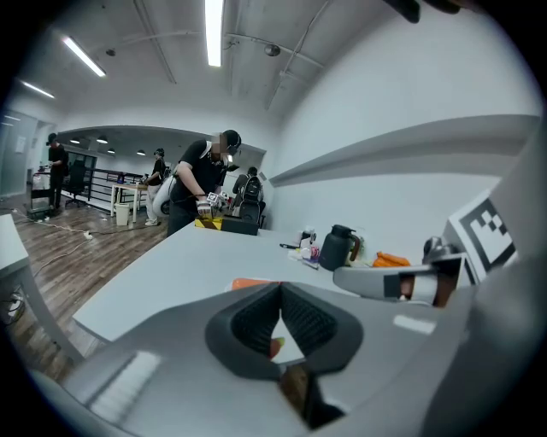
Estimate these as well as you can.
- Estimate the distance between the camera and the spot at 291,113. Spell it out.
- two hundred centimetres
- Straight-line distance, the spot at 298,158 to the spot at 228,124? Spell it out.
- one hundred ninety-seven centimetres
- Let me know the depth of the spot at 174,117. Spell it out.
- one hundred eighty-four centimetres
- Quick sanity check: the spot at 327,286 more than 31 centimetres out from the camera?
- yes
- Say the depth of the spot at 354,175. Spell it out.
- eighty-one centimetres
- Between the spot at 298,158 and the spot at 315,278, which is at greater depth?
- the spot at 298,158
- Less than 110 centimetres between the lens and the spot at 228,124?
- no
